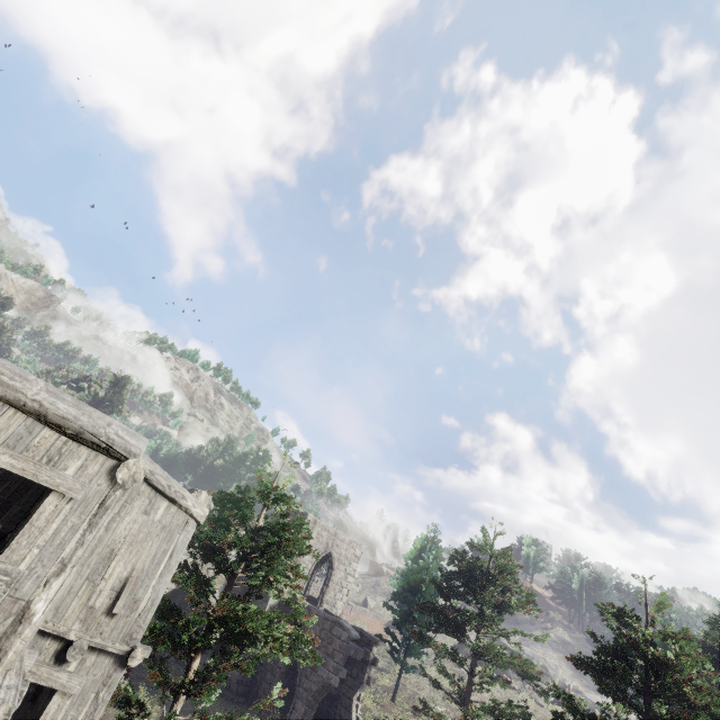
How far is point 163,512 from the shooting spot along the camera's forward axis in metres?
7.88

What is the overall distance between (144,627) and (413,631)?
14.3 m

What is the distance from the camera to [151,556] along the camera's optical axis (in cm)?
750

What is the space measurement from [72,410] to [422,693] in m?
32.7

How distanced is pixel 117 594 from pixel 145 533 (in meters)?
1.09

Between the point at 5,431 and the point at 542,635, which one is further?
the point at 542,635

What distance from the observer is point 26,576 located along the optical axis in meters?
4.64

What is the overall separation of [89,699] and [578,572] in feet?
290

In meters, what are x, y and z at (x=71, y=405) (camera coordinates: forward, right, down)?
(5.33, -4.27, 0.67)

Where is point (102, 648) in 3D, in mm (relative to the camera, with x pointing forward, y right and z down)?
(6652, -4750, 5332)

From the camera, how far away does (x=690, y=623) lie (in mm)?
72438

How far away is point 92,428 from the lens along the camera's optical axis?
213 inches

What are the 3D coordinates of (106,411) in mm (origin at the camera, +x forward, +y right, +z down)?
(40156, -28298, 5710)

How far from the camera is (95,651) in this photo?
6652 mm

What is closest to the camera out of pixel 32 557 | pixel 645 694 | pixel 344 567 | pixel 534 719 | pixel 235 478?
pixel 32 557

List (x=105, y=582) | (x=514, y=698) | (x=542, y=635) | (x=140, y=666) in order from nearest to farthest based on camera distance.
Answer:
(x=105, y=582) < (x=542, y=635) < (x=140, y=666) < (x=514, y=698)

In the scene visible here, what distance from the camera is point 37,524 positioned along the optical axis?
15.7 ft

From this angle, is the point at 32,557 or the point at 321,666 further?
the point at 321,666

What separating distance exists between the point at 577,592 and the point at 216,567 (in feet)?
264

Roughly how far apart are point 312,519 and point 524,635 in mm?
13356

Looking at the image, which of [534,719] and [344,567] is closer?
[344,567]

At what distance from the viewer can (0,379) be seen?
4832 mm

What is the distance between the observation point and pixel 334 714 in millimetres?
19078
